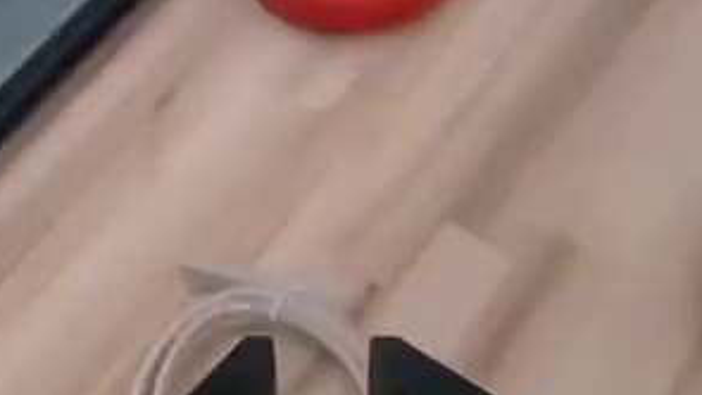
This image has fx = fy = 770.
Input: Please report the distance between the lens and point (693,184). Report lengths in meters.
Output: 0.432 m
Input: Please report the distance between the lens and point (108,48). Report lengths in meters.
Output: 0.493 m
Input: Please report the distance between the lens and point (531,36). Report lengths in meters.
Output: 0.482 m
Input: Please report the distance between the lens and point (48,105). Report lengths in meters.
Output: 0.473 m
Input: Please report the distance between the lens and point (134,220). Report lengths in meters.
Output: 0.433 m
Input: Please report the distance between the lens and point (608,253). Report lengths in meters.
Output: 0.415 m
